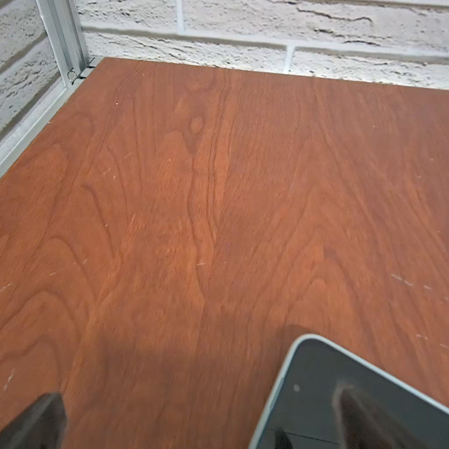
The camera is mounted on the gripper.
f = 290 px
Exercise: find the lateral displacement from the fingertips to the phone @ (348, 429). About 4.4 cm right.
